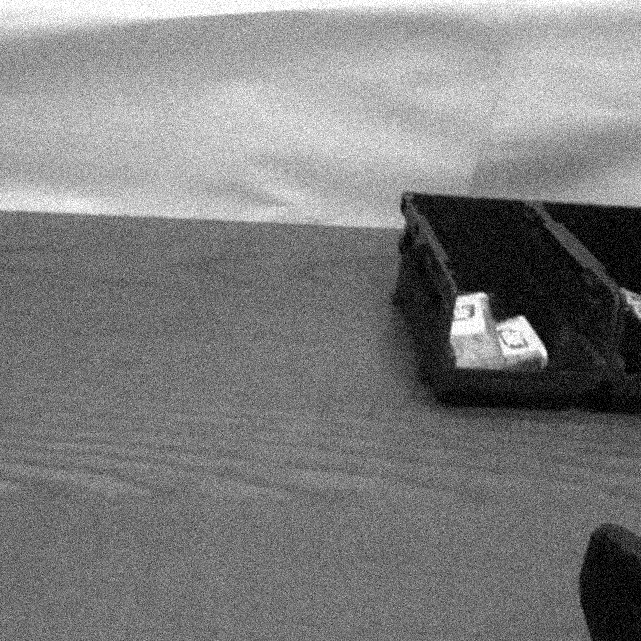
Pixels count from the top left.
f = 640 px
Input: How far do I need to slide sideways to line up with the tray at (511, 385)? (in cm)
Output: 13.1 centimetres to the right
